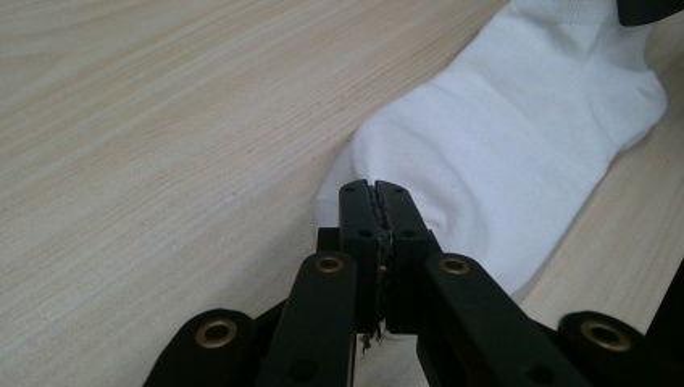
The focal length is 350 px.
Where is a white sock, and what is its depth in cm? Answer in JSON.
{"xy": [499, 141], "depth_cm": 15.8}
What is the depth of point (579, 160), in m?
0.162
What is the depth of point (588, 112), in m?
0.165
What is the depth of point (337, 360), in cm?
4.9
